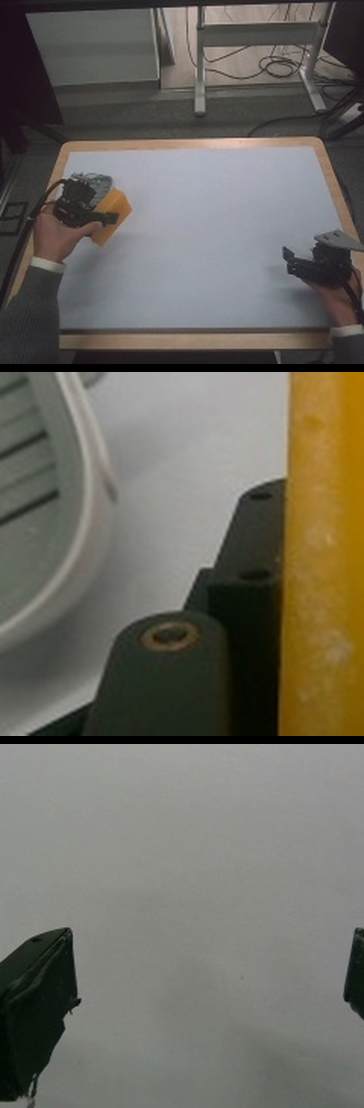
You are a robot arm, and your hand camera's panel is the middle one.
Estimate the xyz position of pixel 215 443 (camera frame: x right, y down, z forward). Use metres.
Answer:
(0.012, -0.036, 0.222)

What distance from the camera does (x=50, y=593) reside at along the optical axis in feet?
0.54

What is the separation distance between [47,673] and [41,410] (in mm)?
78

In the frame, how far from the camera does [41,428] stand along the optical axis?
183 mm

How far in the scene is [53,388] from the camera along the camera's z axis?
0.17 meters

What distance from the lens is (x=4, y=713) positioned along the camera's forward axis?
208mm

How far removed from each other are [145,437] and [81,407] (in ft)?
0.18

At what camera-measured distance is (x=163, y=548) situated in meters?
0.21

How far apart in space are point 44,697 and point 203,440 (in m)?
0.09

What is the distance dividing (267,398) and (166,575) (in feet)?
0.23

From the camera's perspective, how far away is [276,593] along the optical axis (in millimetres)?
82

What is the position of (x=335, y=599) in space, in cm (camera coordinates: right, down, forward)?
(1.7, 0.5, 7.4)

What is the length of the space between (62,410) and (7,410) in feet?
0.08

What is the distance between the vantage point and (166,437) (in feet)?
0.74

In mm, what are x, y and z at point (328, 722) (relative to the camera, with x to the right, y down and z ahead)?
(16, 19, 72)

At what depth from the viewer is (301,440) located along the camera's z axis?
0.262 ft

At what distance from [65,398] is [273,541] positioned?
0.10 meters

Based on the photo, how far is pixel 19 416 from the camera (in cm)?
18.6
